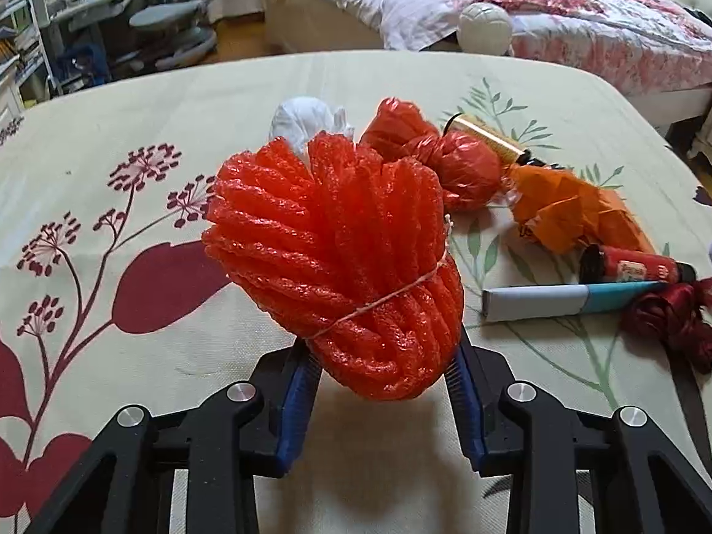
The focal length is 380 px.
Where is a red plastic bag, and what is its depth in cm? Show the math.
Location: (466, 164)
Edge pixels: (378, 108), (491, 197)
Apparent size = sqrt((491 - 378)^2 + (197 - 108)^2) = 144 px
Physical size ≈ 7.1 cm
Depth = focal length * physical size / apparent size = 380 * 7.1 / 144 = 18.7 cm
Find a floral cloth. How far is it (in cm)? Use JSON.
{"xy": [606, 23], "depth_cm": 71.1}
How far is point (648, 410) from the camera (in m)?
0.12
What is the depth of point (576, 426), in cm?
6.8
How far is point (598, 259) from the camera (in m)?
0.15
